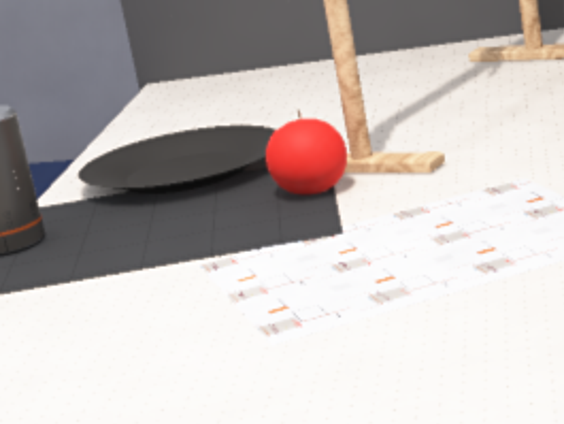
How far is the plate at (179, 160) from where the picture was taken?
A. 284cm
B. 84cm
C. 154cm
C.
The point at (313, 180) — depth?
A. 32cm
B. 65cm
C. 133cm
C.
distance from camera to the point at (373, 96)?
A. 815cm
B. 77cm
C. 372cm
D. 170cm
D.
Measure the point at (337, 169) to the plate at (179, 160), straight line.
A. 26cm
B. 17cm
A.
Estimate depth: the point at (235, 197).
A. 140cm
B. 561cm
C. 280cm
A.
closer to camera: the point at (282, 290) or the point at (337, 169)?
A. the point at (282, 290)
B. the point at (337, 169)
A.
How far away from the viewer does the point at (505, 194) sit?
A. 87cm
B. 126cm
B.
